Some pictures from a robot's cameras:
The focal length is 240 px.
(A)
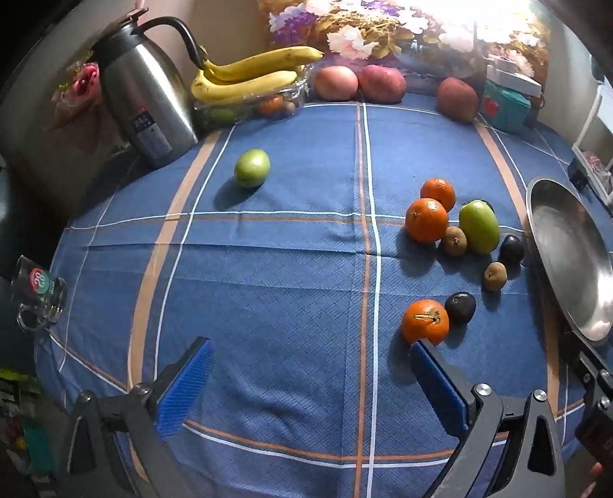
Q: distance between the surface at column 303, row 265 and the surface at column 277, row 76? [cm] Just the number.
29.1
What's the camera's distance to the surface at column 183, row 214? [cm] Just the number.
25.1
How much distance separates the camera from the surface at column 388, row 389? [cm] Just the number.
15.5
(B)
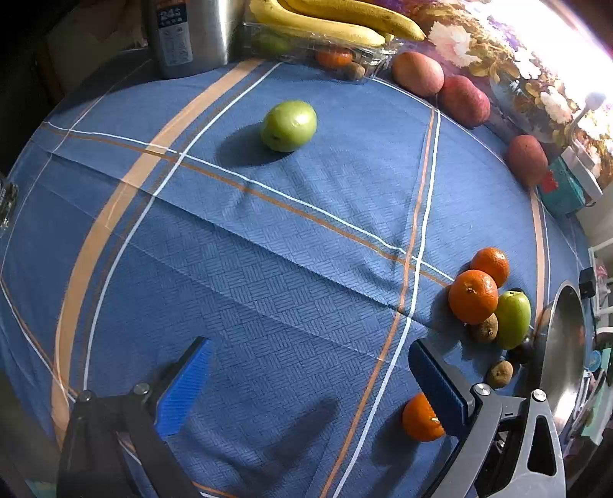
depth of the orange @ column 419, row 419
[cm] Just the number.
11.1
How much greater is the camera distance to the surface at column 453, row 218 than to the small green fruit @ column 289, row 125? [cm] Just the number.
4.1
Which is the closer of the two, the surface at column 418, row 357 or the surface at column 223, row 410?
surface at column 418, row 357
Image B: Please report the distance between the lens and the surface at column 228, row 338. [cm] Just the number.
12.9
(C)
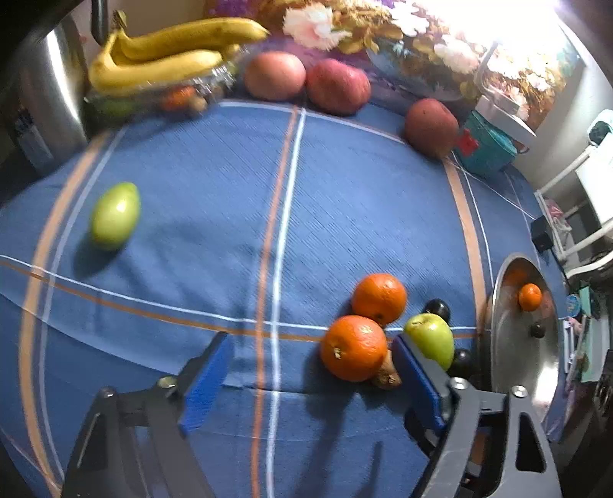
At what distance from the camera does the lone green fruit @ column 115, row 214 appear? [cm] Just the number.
11.4
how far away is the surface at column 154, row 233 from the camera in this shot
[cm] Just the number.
14.5
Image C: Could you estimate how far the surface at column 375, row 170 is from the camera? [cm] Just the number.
21.6
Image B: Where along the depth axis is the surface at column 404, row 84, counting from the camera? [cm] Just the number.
21.9
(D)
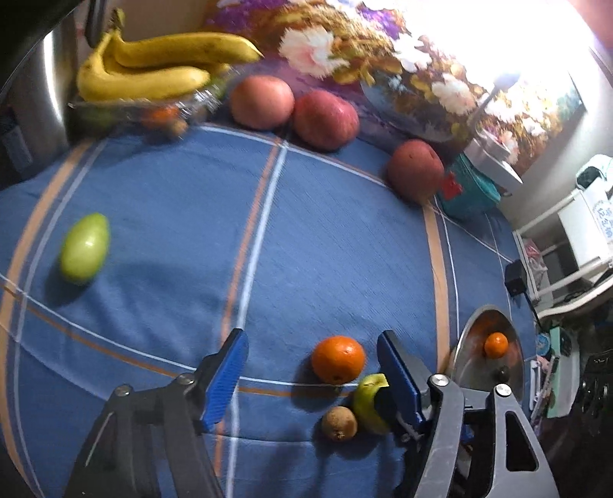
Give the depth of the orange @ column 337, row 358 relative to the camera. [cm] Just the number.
13.9
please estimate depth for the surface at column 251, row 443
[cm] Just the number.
12.3
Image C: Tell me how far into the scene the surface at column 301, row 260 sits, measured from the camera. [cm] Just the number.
16.6
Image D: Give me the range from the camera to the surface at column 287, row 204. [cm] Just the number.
20.4
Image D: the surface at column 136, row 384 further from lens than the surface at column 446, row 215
No.
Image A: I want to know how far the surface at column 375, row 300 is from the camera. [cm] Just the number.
18.5
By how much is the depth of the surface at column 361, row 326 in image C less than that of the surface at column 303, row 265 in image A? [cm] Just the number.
7.7
